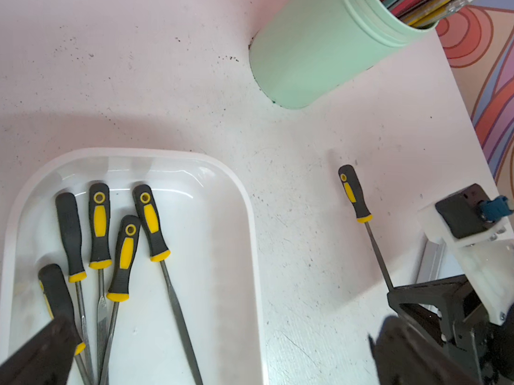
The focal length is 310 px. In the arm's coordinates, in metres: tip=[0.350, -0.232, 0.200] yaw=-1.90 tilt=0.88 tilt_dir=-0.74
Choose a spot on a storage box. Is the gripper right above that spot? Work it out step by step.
Storage box: at (212, 220)
Spot straight below the gripper: (126, 292)
Error right in the image ≈ 0.072 m
Error up in the image ≈ 0.056 m
Image right, in the arm's axes = (cos(yaw), sin(yaw)) = (cos(-1.90), sin(-1.90)) = (-0.323, -0.946)
Image up, in the arm's axes = (-sin(yaw), cos(yaw)) = (0.946, -0.323)
Move = error right * image right + error up * image up = 0.072 * (-0.323, -0.946) + 0.056 * (0.946, -0.323) = (0.030, -0.086) m
Goal = tip + move = (0.350, -0.232) + (0.030, -0.086) = (0.380, -0.318) m
Distance to move = sqrt(0.030^2 + (-0.086)^2) = 0.091 m
Lined up (within 0.02 m)? 0.091 >= 0.02, so no
